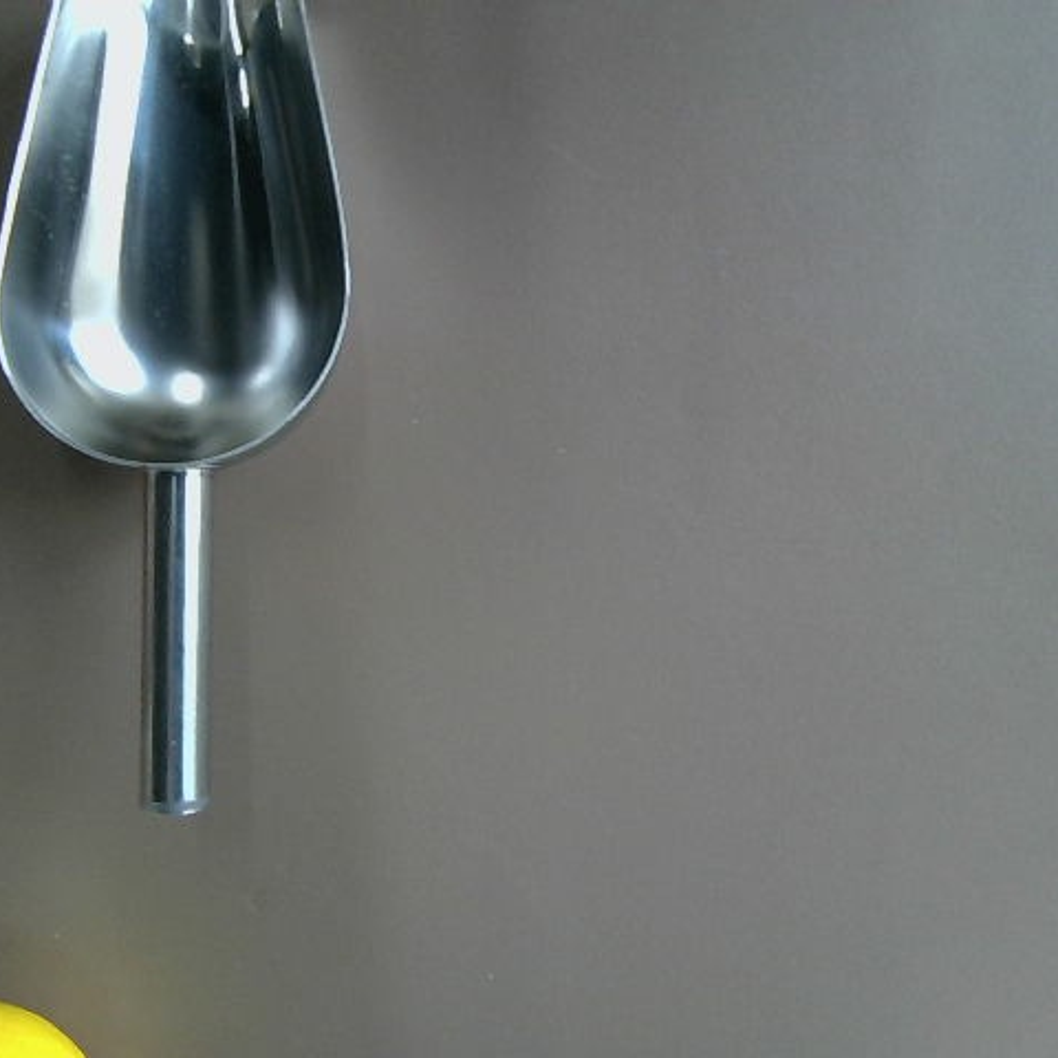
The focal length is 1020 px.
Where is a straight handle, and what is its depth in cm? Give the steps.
Position in the image: (175, 640)
Endpoints: (176, 472), (176, 814)
Size in the image = 814 − 472 = 342 px
Physical size ≈ 9.6 cm
Depth = focal length × physical size / size in the image = 1020 × 9.6 / 342 = 28.6 cm
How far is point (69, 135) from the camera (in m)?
0.28
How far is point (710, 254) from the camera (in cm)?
30.8
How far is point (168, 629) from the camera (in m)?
0.28
